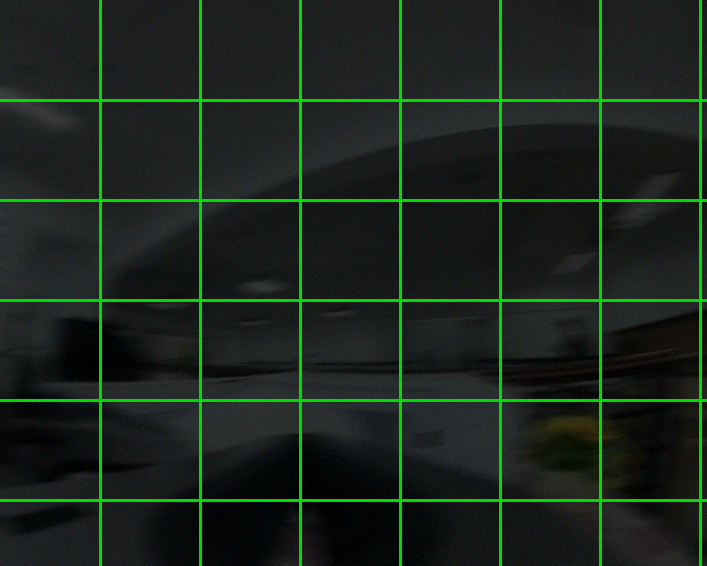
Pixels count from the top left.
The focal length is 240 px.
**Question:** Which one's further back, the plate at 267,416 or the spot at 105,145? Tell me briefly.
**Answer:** The spot at 105,145 is further.

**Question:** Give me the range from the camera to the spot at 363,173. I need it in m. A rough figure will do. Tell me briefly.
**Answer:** It's about 1.5 m away.

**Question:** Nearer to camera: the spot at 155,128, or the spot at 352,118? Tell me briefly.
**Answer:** The spot at 352,118.

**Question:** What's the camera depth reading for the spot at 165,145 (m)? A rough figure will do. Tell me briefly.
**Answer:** I'd estimate 2.4 m.

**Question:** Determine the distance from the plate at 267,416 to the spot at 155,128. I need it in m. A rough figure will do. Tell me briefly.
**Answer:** I get 3.6 m.

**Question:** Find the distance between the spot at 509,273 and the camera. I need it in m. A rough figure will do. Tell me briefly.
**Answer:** 5.2 m, roughly.

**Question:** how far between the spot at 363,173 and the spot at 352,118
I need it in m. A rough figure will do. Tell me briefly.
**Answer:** I'd say 0.4 m.

